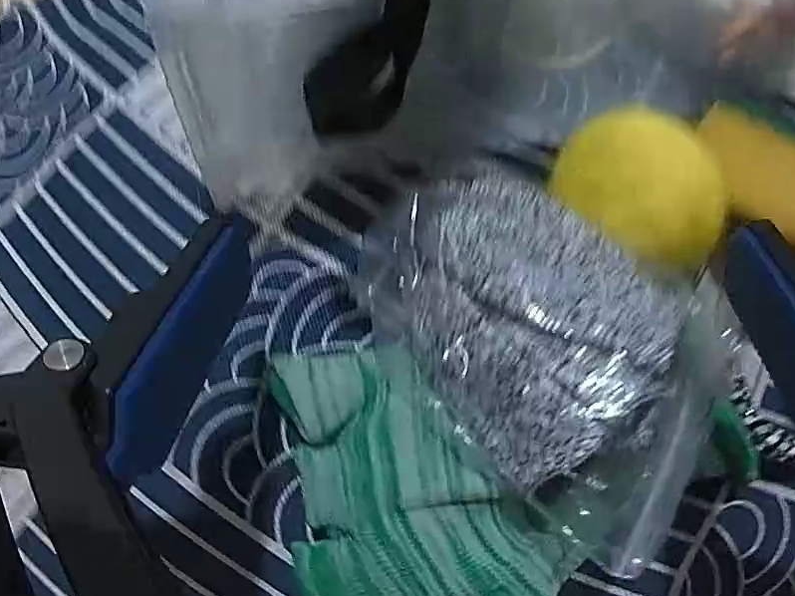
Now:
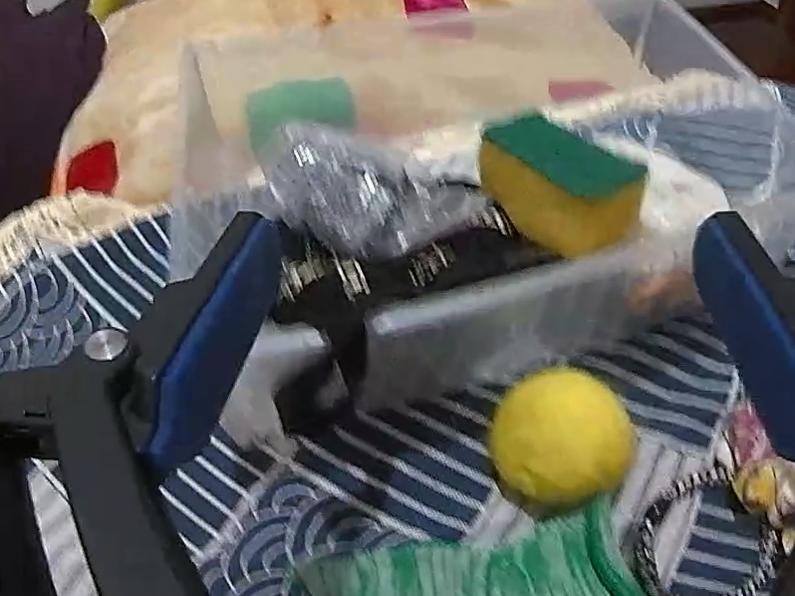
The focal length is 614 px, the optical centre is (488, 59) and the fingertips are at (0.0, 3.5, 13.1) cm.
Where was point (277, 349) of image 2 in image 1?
[314, 0]
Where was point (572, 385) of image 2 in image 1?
[650, 128]
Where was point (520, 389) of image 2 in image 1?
[586, 127]
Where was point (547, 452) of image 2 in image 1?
[624, 197]
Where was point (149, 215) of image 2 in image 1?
out of view
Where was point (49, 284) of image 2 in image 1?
[15, 29]
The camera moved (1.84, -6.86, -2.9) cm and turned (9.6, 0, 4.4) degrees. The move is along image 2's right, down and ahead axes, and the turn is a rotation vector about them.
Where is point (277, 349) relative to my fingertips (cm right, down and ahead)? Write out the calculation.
In image 1: (314, 0)
Lens distortion: too large to triangulate
Depth ~ 14.7 cm
Right of the camera ~ -5.8 cm
Down from the camera ~ 7.9 cm
Offset = (right, down, depth) - fingertips = (-5.8, 7.9, 14.7) - (0.0, 3.5, 13.1) = (-5.8, 4.4, 1.6) cm
Between the fingers? no
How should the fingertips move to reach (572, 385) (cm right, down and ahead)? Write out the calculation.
In image 1: (650, 128)
Lens distortion: too large to triangulate
Depth ~ 18.1 cm
Right of the camera ~ 2.8 cm
Down from the camera ~ 10.8 cm
Offset = (right, down, depth) - fingertips = (2.8, 10.8, 18.1) - (0.0, 3.5, 13.1) = (2.8, 7.3, 5.0) cm
Between the fingers? no
